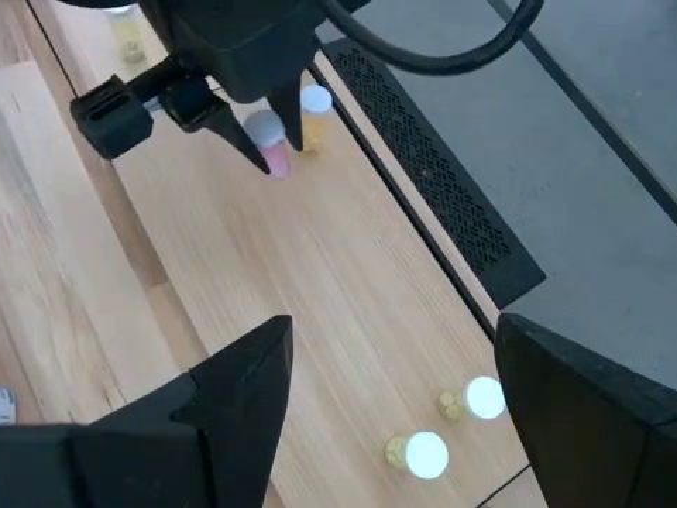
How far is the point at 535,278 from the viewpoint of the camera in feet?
2.52

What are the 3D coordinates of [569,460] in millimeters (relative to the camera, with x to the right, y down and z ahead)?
(38, 34, 73)

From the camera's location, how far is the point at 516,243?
2.592 ft

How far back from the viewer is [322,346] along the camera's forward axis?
351 mm

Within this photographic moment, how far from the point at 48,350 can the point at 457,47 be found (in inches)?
72.05

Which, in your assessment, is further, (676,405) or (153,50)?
(153,50)

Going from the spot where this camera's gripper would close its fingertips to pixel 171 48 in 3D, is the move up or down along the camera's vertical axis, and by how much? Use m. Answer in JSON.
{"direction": "up", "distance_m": 0.130}

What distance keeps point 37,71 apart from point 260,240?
0.963ft

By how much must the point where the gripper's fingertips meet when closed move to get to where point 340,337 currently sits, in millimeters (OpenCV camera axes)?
(-12, 46, 247)

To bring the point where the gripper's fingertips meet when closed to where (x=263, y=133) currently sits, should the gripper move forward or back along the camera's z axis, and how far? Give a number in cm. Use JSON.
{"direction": "forward", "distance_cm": 20.3}

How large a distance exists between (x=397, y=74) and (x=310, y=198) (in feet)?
4.66

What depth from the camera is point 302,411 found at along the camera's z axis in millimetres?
331

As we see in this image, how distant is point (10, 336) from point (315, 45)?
0.32m

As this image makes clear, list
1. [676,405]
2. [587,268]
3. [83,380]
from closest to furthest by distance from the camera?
[676,405] → [83,380] → [587,268]

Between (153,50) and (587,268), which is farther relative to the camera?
(587,268)

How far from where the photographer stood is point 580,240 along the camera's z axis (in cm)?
150.8

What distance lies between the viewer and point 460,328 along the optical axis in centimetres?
37.1

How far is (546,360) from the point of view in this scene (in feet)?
0.26

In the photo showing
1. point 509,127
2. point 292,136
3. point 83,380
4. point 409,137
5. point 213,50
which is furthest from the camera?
point 509,127

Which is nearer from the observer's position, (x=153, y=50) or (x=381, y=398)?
(x=381, y=398)

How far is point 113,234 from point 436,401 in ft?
1.00

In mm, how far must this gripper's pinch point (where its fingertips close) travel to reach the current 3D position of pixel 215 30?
165

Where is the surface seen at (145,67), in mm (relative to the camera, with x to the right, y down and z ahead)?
(-197, -191, 474)

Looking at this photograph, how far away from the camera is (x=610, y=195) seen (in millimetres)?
1601

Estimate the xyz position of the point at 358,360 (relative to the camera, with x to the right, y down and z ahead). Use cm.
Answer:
(1.6, 8.2, 35.0)

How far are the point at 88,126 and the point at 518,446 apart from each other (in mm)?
354

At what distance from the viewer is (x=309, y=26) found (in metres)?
0.21
